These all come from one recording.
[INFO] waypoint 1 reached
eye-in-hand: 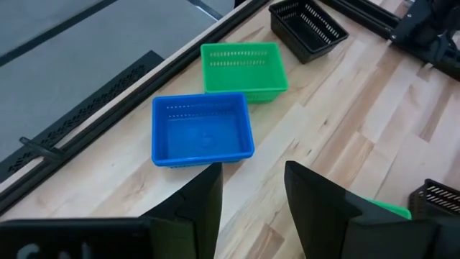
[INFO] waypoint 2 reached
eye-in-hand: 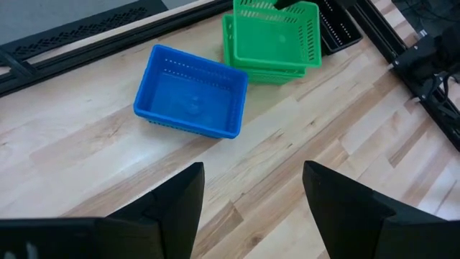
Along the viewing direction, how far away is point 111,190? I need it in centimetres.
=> Around 34cm.
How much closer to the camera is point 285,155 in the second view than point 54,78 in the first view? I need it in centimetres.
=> 104cm.
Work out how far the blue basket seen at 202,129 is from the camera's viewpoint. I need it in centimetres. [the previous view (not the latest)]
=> Around 43cm.
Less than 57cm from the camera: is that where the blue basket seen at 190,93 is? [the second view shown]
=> Yes.
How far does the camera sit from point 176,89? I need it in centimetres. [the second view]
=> Around 40cm.
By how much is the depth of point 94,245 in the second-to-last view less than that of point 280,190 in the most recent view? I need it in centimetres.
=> 39cm.
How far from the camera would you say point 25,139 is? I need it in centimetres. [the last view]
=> Around 33cm.
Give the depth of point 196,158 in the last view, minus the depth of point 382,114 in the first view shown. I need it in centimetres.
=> -11cm.
